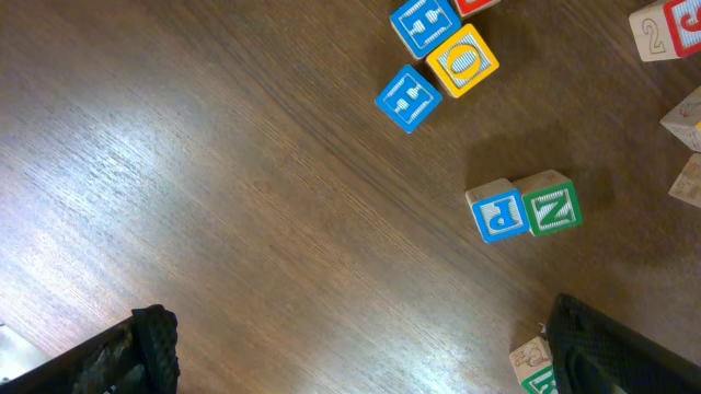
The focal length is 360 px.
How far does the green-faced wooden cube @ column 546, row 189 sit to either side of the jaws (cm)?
12.0 centimetres to the right
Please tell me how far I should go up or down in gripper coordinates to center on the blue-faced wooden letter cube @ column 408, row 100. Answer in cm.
3.1 centimetres up
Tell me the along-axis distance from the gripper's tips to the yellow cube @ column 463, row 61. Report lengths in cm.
about 14.8 centimetres
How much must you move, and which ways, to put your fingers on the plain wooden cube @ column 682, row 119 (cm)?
19.3 centimetres to the right / 2.3 centimetres up / 13.4 centimetres forward
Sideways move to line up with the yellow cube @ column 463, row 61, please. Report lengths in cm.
6.5 centimetres to the right
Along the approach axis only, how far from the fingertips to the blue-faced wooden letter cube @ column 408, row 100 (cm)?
about 14.9 centimetres
